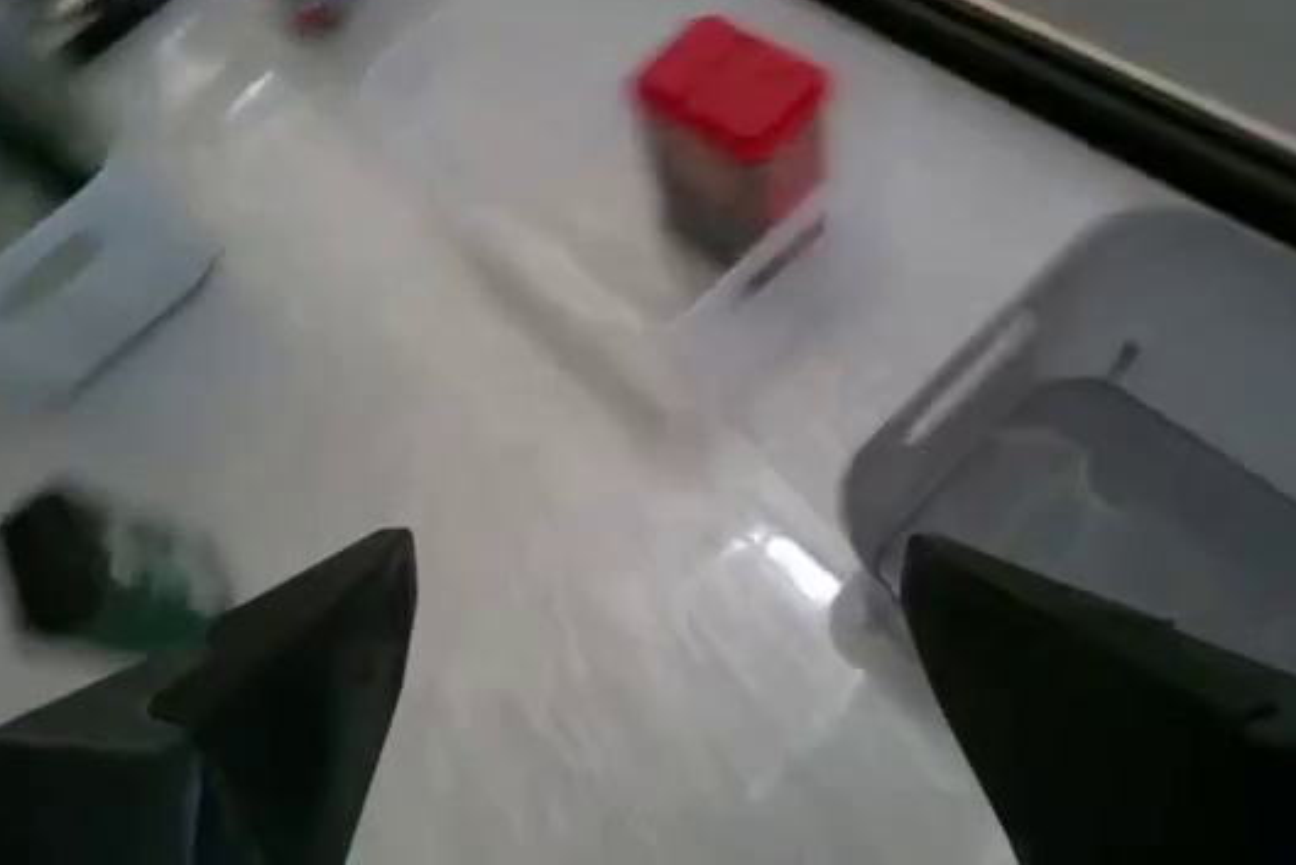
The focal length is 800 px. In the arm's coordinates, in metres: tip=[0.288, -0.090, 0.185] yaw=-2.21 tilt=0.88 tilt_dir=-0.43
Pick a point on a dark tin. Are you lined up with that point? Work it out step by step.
Dark tin: pixel (101, 572)
Spot straight below the gripper: (760, 736)
Error right in the image ≈ -0.210 m
Error up in the image ≈ 0.050 m
Image right, in the arm's axes = (cos(yaw), sin(yaw)) = (cos(-2.21), sin(-2.21)) = (-0.597, -0.803)
Image up, in the arm's axes = (-sin(yaw), cos(yaw)) = (0.803, -0.597)
Move = error right · image right + error up · image up = -0.210 · (-0.597, -0.803) + 0.050 · (0.803, -0.597) = (0.166, 0.139) m
Goal = tip + move = (0.288, -0.090) + (0.166, 0.139) = (0.454, 0.049) m
Length of the move = √(0.166² + 0.139²) = 0.217 m
Lined up (within 0.02 m)? 0.217 ≥ 0.02, so no
